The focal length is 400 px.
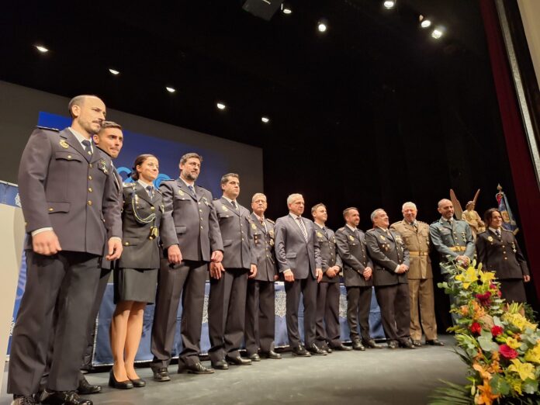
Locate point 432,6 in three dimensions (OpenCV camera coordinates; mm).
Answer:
(1746, -2104, 4289)

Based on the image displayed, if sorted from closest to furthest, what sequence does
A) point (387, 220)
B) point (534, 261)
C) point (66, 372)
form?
point (534, 261) < point (66, 372) < point (387, 220)

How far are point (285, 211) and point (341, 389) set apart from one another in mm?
6242

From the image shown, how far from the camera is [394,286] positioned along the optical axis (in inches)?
183

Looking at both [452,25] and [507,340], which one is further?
[452,25]

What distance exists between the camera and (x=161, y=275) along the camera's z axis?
2.88 metres

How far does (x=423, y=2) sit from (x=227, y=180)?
3006 millimetres

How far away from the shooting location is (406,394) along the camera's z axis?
2094 millimetres

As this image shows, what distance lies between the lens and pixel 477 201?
643cm

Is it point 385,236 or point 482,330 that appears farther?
point 385,236

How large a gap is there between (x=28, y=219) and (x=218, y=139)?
18.8 ft

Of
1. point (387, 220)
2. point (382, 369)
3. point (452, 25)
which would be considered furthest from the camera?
point (387, 220)

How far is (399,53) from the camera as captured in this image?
640 cm

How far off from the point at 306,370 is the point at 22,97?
5047mm

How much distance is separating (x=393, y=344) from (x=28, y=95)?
558 cm

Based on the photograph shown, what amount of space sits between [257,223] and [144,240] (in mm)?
1535

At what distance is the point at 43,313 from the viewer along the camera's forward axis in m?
1.76

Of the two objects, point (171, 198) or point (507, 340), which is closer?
point (507, 340)

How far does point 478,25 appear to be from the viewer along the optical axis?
212cm

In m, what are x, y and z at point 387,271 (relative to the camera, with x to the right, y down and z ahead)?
(1.35, 0.80, 4.59)

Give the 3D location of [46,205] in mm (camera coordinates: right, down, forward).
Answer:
(-1026, 12, 1830)

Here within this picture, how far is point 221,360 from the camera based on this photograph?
3105mm

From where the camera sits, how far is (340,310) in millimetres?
4879
